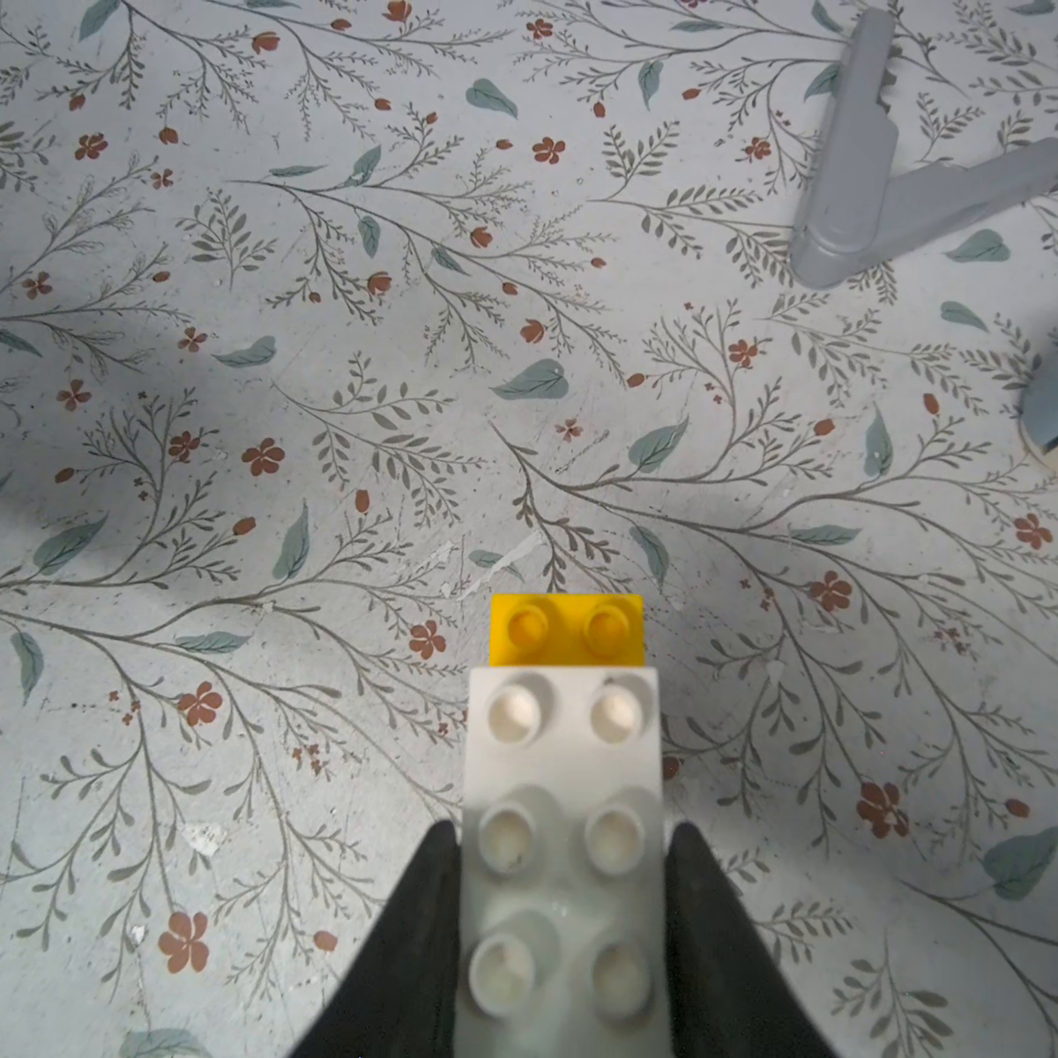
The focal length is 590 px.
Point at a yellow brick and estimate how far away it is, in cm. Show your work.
Location: (565, 629)
Edge pixels: (490, 629), (644, 629)
Size in the image = 644 - 490 = 154 px
Actual size ~ 2.7 cm
Depth = focal length * actual size / size in the image = 590 * 2.7 / 154 = 10.3 cm
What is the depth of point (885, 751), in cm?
22.4
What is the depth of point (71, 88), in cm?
31.7
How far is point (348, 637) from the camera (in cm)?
23.5
